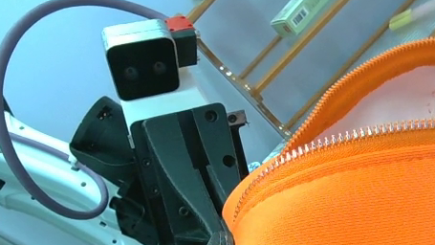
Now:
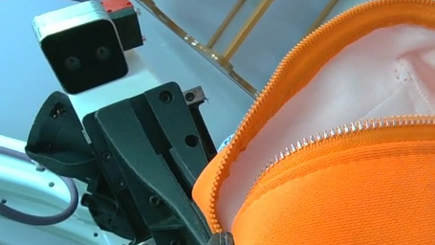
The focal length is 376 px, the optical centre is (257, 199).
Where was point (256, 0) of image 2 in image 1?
[291, 41]
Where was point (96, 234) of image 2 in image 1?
[114, 241]
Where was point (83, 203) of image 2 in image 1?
[111, 205]
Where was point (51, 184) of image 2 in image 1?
[83, 184]
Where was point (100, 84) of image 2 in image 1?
[154, 96]
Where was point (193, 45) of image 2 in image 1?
[227, 75]
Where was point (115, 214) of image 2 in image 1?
[140, 220]
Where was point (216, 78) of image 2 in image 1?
[243, 108]
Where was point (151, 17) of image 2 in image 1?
hidden
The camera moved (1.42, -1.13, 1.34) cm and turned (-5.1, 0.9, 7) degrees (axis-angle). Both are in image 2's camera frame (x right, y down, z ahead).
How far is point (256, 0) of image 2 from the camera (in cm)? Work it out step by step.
In image 1: (291, 41)
Lens distortion: small
Without the rotation = (291, 41) rotated by (5.1, -0.9, -7) degrees = (264, -3)
Parallax in x = 264 - 256 = 8 px, too small to triangulate
Depth by eye ≈ 59.5 cm
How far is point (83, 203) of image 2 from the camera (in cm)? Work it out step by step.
In image 1: (111, 205)
Lens distortion: small
Without the rotation = (111, 205) rotated by (5.1, -0.9, -7) degrees = (104, 190)
Parallax in x = 104 - 83 = 21 px
Pixels from centre = 104 - 257 = -153 px
Depth = (focal length * move right - pixels from centre * move ahead) / parallax = (376 * 1.42 - (-153) * 1.34) / 21 = (533.92 - (-205.02)) / 21 = 738.94 / 21 = 35.2 cm
